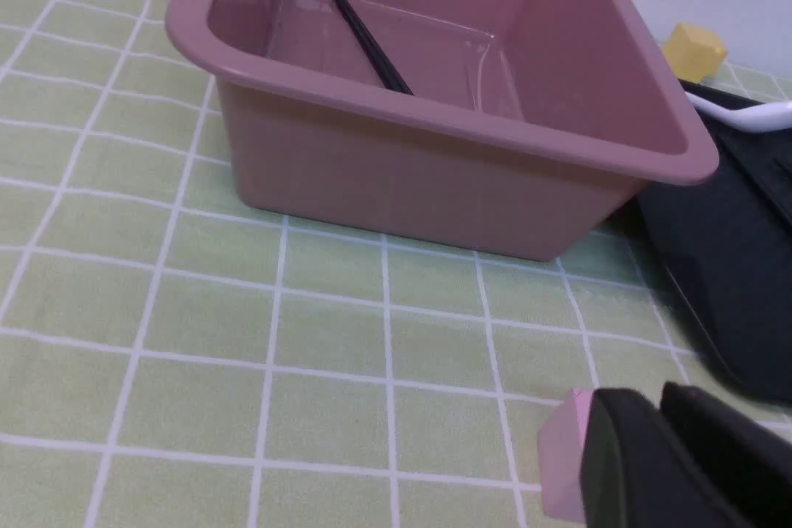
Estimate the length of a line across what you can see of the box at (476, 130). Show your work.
Physical span ≈ 20.9 cm
Endpoints: (226, 130), (706, 130)
Apparent span = 706 − 226 = 480 px
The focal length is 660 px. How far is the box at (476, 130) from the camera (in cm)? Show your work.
Depth = focal length × physical span / apparent span = 660 × 20.9 / 480 = 28.7 cm
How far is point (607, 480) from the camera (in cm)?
10.2
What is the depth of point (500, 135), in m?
0.250
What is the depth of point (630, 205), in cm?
41.2
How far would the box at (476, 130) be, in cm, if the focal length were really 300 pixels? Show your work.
Depth = focal length × physical span / apparent span = 300 × 20.9 / 480 = 13.1 cm
